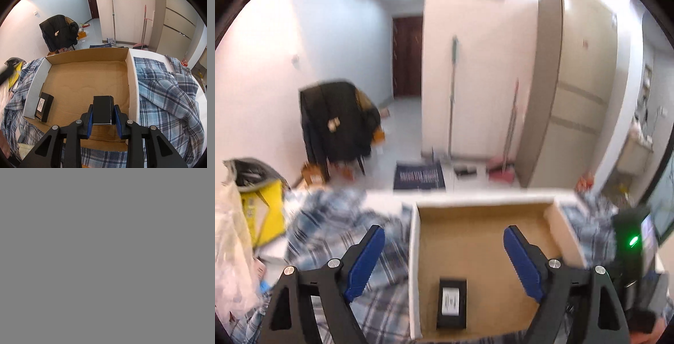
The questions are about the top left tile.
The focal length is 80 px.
Distance from the cardboard box located at (89, 77) to the plaid shirt located at (168, 93), in centimeters? Just the number. -> 17.3
To grasp the glossy black box located at (103, 109), what opening width is needed, in centimeters? Just the number. -> 3.0
How far would I have to move to get from the glossy black box located at (103, 109) to the cardboard tray located at (132, 83) in a straight line, in centimeters? Just the number. -> 6.6
